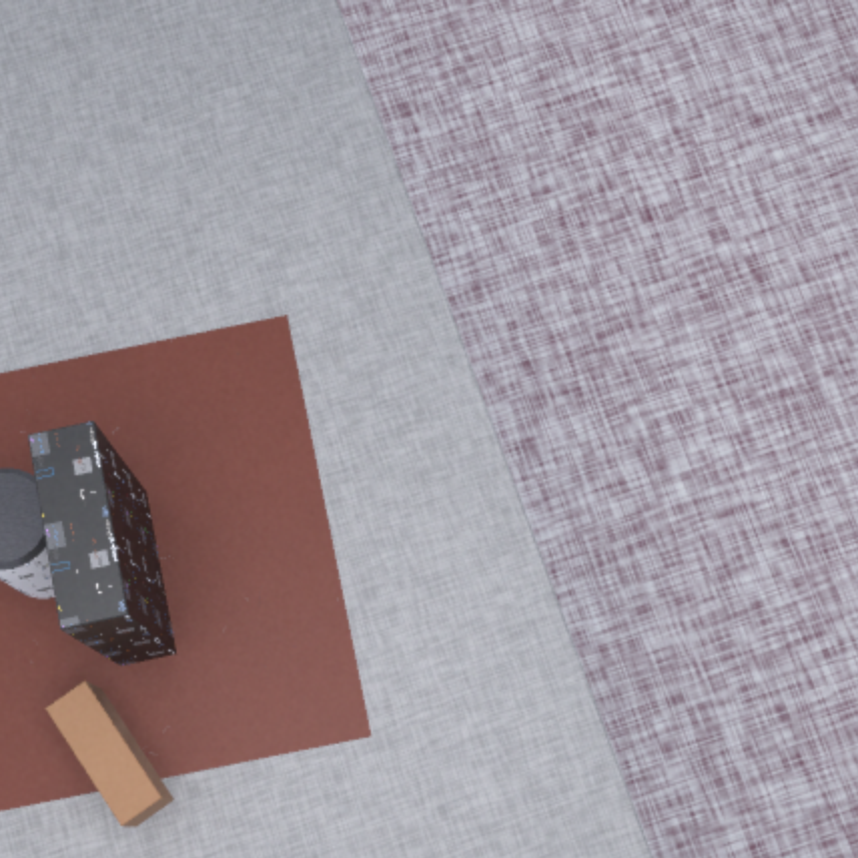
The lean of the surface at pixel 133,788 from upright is 90 degrees.
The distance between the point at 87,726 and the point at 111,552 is 0.164 metres.
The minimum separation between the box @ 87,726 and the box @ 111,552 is 0.020 metres.
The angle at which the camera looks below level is 74 degrees.
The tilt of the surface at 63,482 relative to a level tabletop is 0 degrees.
